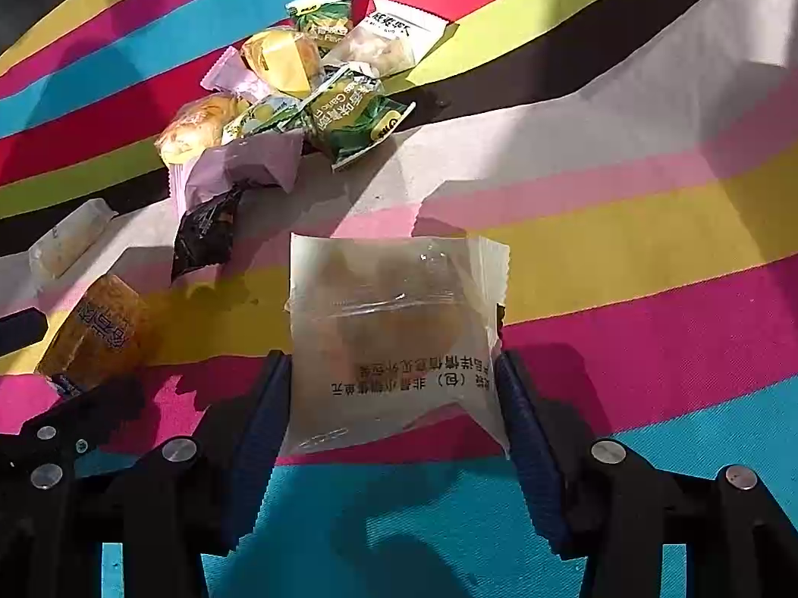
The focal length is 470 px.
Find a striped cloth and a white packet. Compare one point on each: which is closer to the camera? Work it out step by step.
Striped cloth: pixel (713, 89), depth ≈ 16.3 cm
White packet: pixel (392, 324), depth ≈ 10.9 cm
Depths: 10.9 < 16.3
Closer to the camera: white packet
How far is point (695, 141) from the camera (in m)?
0.17
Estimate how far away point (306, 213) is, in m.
0.22
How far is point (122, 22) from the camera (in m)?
0.38
